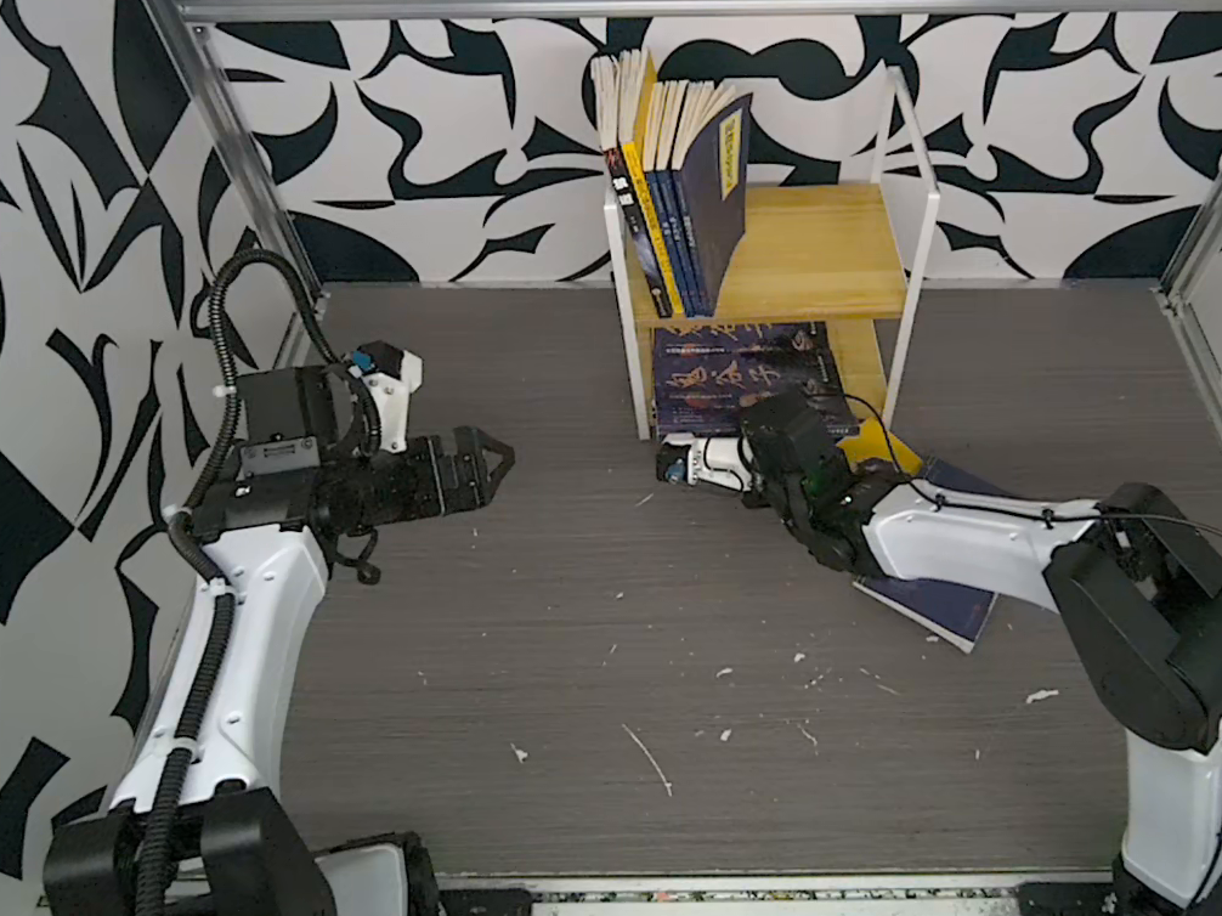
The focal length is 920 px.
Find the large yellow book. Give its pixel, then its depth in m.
(634, 151), 0.778 m
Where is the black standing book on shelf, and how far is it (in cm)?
(612, 117), 79.2 cm
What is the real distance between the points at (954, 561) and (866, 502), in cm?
9.3
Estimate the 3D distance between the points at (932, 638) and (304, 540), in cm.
61.8
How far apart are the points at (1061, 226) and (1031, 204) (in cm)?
6.0
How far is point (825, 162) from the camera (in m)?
1.15
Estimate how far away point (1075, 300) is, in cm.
127.1
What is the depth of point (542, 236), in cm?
122.8
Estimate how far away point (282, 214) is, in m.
1.18
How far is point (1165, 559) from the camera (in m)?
0.56
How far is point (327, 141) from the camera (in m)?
1.11
